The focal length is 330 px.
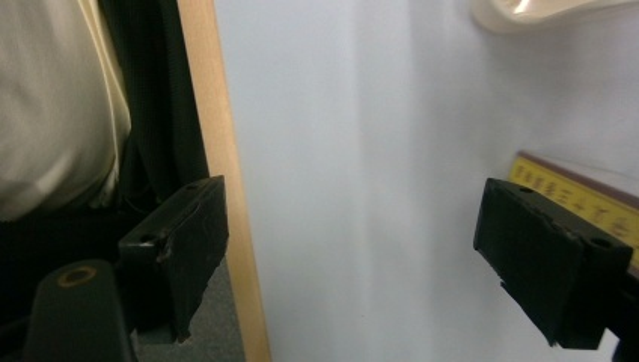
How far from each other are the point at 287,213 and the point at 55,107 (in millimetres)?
185

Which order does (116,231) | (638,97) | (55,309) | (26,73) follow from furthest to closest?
1. (116,231)
2. (26,73)
3. (638,97)
4. (55,309)

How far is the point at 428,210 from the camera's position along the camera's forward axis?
0.728 ft

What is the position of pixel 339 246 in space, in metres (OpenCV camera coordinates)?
(0.015, 0.048, 0.238)

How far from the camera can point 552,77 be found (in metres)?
0.189

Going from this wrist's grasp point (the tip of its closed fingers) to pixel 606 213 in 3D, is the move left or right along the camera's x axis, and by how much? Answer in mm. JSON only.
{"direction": "right", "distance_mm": 99}

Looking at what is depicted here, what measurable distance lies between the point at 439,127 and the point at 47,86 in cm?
27.0

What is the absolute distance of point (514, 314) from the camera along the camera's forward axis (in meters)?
0.232

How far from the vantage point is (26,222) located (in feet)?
0.917

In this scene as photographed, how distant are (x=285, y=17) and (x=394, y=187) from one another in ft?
0.424

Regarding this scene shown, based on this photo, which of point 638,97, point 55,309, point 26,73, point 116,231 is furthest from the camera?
point 116,231

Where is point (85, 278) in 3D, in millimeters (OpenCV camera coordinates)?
(-44, 18, 61)

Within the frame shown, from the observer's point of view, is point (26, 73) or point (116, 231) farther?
point (116, 231)

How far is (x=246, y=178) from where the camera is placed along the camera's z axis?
0.233 metres

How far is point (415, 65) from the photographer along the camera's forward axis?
199 millimetres

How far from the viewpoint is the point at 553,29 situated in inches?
7.21

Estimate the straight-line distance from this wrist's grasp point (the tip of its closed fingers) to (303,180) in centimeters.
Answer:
11.8

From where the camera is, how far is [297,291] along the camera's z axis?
25.2cm

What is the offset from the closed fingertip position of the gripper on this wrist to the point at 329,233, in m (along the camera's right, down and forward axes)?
(-0.001, 0.031, 0.124)

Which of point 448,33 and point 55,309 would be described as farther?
point 448,33

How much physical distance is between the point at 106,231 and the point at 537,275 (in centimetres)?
36.2

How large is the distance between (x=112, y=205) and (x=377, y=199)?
282 millimetres

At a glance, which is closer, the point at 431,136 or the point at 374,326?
the point at 431,136

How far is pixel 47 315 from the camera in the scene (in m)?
0.052

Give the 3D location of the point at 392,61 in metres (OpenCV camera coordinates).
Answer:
(0.045, -0.073, 0.200)

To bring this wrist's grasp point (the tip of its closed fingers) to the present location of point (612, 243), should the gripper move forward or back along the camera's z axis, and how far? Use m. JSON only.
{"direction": "back", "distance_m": 0.051}

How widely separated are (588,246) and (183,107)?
0.936 feet
